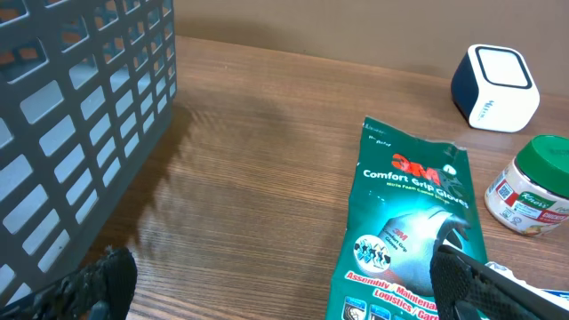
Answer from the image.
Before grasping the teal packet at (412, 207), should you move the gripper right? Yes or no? Yes
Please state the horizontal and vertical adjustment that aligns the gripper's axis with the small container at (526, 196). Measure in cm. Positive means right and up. +23.2, -7.9
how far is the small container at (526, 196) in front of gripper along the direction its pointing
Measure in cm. 16.0
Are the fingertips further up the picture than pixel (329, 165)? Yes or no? No
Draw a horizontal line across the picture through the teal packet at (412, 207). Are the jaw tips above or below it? Below
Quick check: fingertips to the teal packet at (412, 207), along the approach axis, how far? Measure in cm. 15.9
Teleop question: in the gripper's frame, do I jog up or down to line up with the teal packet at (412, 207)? down
